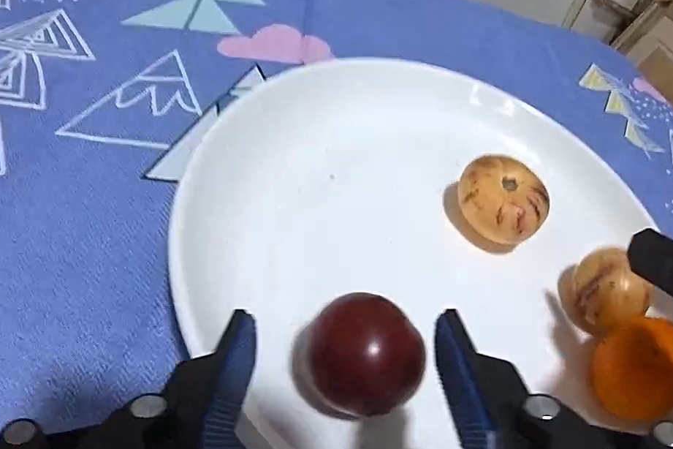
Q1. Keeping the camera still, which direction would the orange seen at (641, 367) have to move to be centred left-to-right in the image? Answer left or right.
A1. left

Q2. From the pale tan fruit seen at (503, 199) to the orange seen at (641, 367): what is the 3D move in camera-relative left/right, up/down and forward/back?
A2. right by 0.045 meters, then down by 0.067 meters, then back by 0.054 meters

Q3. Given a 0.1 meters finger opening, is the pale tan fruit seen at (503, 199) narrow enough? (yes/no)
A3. yes

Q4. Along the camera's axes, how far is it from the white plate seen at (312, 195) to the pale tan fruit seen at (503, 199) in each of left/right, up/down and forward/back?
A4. right by 0.087 meters, then down by 0.002 meters, then back by 0.008 meters

